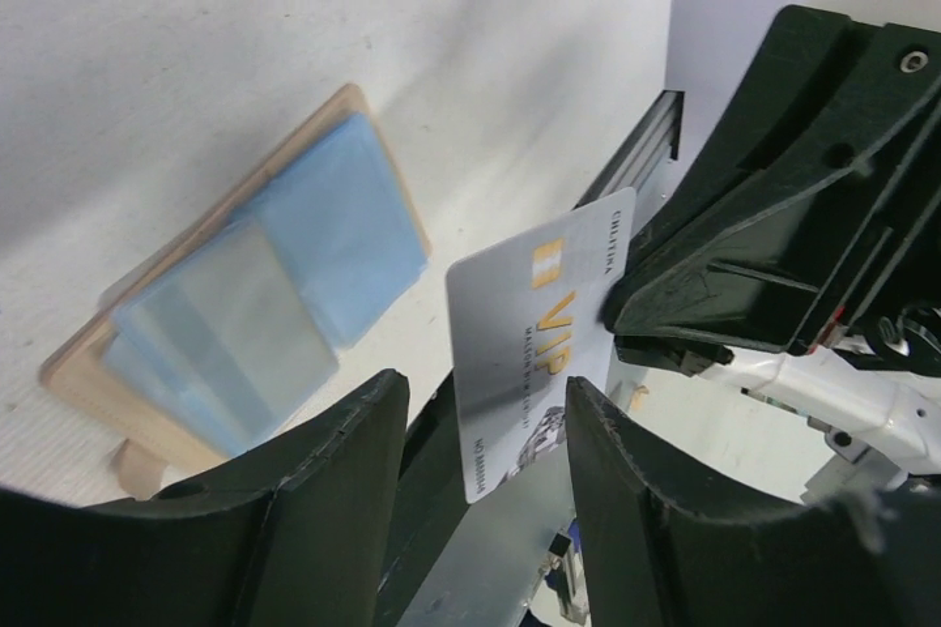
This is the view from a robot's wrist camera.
[request] gripper has to go right for the white credit card?
A) No
B) Yes
[reply] B) Yes
